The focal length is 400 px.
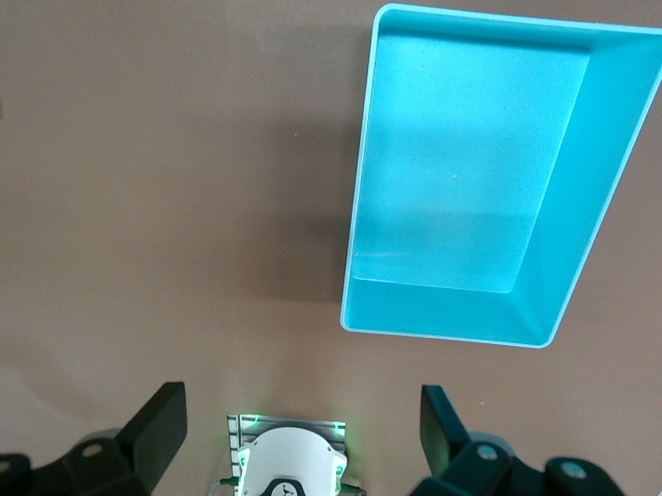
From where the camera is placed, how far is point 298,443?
0.635 meters

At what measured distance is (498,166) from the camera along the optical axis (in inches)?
18.17

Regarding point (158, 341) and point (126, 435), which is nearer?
point (126, 435)

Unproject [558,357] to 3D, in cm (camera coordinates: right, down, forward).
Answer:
(32.7, 15.6, 57.8)

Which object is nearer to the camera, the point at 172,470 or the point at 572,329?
the point at 572,329

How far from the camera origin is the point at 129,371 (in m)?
0.624

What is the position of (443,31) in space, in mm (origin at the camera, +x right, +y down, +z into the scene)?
(108, -214, 389)

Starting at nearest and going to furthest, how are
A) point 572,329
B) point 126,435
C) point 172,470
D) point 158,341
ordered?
point 126,435 < point 572,329 < point 158,341 < point 172,470

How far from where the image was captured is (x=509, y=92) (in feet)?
1.399

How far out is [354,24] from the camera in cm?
40.5

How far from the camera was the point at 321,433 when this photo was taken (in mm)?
672

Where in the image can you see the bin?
(362, 196)

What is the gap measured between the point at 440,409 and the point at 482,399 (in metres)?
0.562

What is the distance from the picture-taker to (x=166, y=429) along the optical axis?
0.434ft

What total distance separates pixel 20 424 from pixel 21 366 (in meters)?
0.140

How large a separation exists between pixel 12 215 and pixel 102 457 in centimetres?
55.0

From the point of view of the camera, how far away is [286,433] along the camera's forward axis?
0.644 m

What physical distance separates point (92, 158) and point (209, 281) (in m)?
0.206
